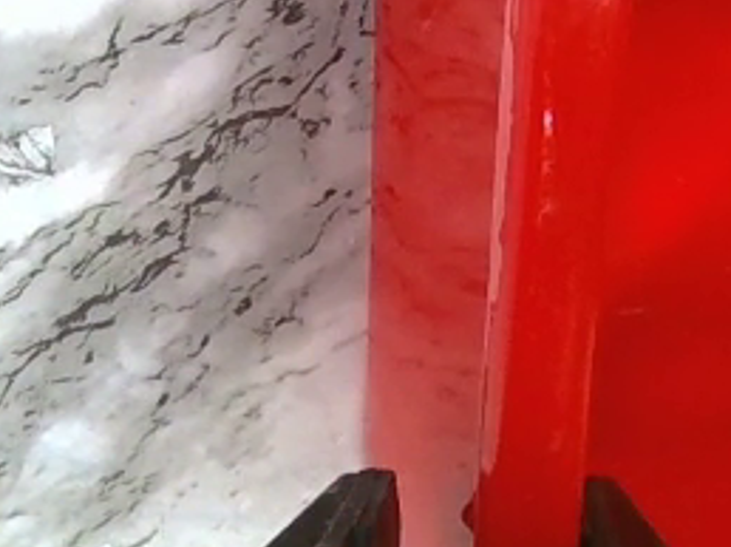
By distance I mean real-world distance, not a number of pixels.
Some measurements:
How far is pixel 647,440 to pixel 281,435? -> Around 7.0 centimetres
Camera distance of pixel 386,242? -> Around 17.1 centimetres
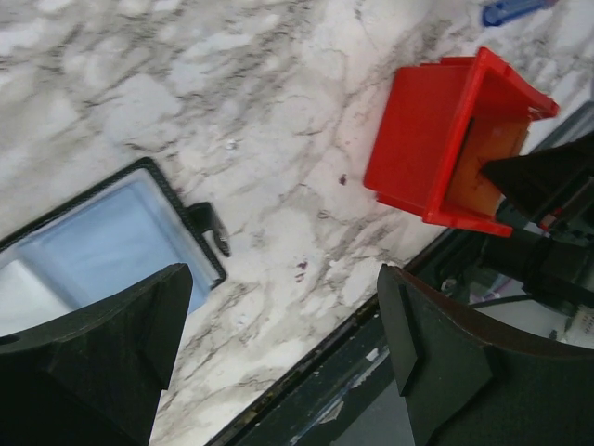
How far is pixel 213,75 to pixel 19,22? -> Around 9.2 centimetres
Camera distance of pixel 53,112? -> Around 17.8 centimetres
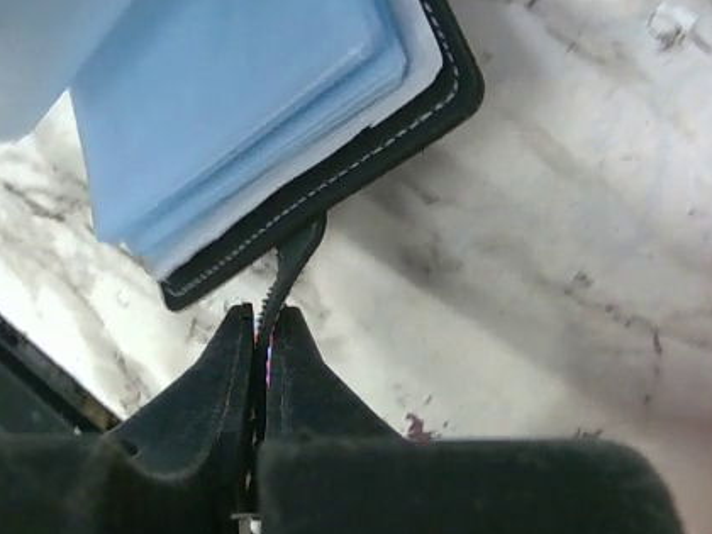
How far is pixel 233,114 to pixel 16,395? -> Around 22.8 centimetres
Camera distance of pixel 422,4? -> Around 11.5 centimetres
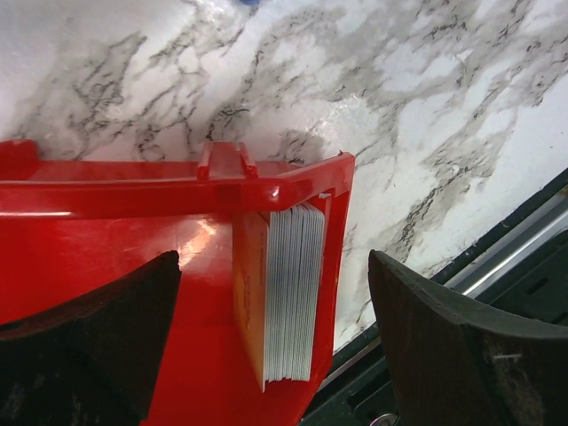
How far is pixel 339,338 to pixel 311,251? -> Around 11.5 centimetres
Camera distance of pixel 256,199? -> Around 10.4 centimetres
